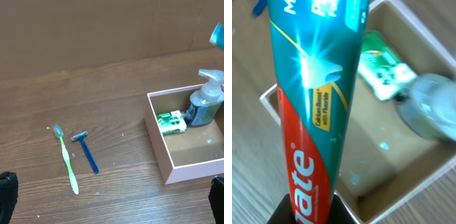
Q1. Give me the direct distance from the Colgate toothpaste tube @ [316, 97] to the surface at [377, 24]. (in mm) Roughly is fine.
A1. ~302 millimetres

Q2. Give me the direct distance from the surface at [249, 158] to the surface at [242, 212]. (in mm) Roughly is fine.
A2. ~83 millimetres

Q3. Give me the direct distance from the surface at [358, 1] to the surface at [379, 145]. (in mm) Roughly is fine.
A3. ~319 millimetres

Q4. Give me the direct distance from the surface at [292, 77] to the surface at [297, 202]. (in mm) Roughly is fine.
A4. ~40 millimetres

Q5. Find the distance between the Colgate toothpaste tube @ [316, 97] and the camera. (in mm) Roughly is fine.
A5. About 66 millimetres.

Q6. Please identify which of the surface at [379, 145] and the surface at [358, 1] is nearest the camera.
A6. Pretty sure it's the surface at [358, 1].

